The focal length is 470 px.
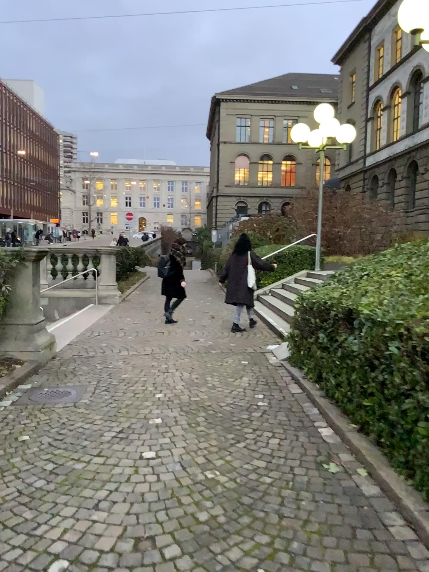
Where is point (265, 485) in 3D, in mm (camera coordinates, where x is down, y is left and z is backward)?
(1246, -318, -2871)

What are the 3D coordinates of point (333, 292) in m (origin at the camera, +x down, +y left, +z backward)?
(0.13, -1.20, -4.75)

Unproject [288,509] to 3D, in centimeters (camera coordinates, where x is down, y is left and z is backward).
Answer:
(127, -41, -261)

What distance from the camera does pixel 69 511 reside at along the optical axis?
102 inches

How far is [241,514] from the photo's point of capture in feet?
8.43

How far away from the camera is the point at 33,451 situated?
3.36m

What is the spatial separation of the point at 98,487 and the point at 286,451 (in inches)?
50.9

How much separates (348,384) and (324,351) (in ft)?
2.56

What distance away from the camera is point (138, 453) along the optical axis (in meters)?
3.28

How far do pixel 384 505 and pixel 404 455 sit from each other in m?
0.36

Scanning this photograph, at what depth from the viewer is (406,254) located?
15.8 ft

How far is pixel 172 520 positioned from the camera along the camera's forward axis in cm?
251

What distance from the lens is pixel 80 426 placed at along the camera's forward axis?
377 centimetres

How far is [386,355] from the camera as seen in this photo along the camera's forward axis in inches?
125

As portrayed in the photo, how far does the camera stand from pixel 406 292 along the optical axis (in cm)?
357

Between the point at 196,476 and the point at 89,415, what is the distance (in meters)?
1.39

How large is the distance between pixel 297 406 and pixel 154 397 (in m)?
1.32
